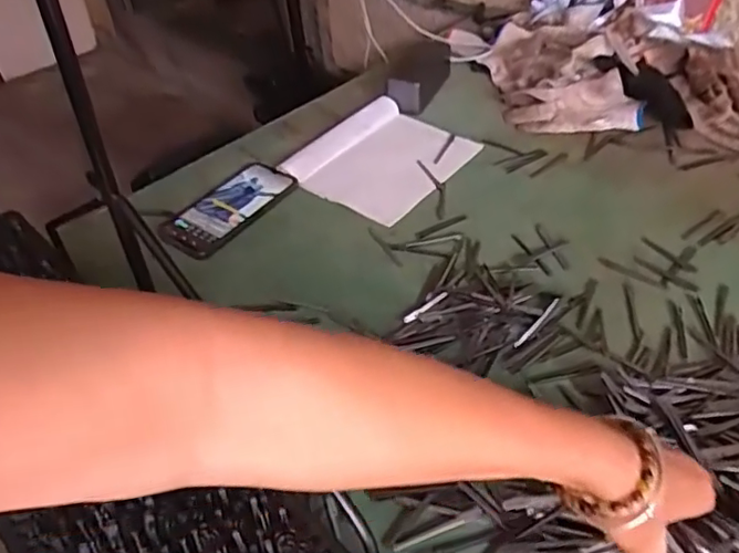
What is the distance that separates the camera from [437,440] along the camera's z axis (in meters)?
0.28

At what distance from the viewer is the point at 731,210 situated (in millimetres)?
665

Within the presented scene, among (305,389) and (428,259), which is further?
(428,259)

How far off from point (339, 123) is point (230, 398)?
64.0 centimetres

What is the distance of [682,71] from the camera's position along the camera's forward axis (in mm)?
844

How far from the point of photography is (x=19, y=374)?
189 millimetres

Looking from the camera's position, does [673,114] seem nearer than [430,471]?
No

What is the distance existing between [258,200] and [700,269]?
1.558ft

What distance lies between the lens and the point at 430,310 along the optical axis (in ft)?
1.92

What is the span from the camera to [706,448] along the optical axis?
45.2 cm

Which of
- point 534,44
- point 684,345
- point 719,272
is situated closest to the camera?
point 684,345

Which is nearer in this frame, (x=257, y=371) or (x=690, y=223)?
(x=257, y=371)

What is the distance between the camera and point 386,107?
841 millimetres

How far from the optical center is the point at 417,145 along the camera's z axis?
0.79m

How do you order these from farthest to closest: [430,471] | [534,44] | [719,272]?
[534,44] > [719,272] > [430,471]

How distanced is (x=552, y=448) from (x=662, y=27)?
0.78 metres

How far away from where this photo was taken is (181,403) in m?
0.22

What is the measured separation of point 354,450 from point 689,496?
21.1cm

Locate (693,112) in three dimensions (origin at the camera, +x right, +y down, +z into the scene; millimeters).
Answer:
(417, -212, 799)

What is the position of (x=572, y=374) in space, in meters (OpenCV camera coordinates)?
(0.172, 0.083, 0.525)

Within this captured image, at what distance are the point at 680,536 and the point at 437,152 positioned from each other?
53.1cm

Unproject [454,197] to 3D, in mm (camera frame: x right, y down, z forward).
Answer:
(97, -91, 713)

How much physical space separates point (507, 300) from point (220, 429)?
396mm
